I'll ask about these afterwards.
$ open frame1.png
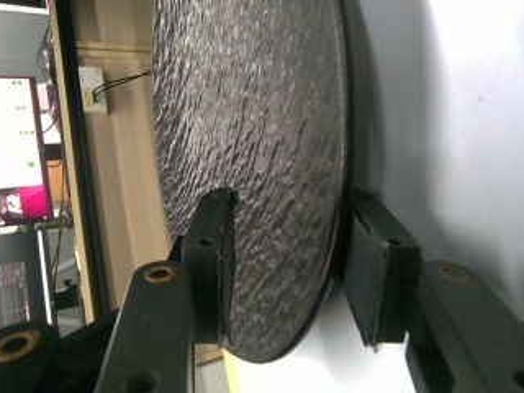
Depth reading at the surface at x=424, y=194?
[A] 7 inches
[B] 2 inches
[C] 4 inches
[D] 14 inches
[C] 4 inches
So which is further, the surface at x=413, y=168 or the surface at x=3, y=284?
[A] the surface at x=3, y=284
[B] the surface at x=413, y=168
[A] the surface at x=3, y=284
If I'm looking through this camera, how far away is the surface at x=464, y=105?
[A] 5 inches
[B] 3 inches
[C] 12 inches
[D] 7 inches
[B] 3 inches
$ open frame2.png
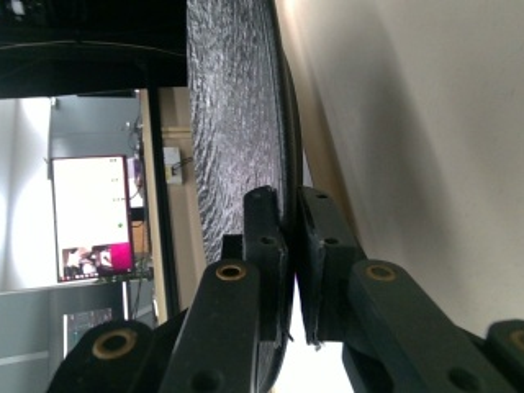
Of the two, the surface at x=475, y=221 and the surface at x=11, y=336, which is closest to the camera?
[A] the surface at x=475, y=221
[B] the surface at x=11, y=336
[A] the surface at x=475, y=221
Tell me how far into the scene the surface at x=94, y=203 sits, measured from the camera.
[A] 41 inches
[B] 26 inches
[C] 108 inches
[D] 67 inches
[D] 67 inches
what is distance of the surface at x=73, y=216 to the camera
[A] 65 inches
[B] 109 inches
[A] 65 inches
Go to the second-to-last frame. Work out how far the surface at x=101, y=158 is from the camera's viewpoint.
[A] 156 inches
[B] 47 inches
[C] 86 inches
[B] 47 inches
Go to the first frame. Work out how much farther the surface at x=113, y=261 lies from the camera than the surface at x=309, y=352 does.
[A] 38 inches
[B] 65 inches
[A] 38 inches
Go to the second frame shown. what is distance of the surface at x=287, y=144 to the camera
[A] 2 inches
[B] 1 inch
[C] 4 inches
[C] 4 inches
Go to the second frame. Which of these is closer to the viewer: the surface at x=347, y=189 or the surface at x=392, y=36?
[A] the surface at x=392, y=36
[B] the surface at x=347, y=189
[A] the surface at x=392, y=36
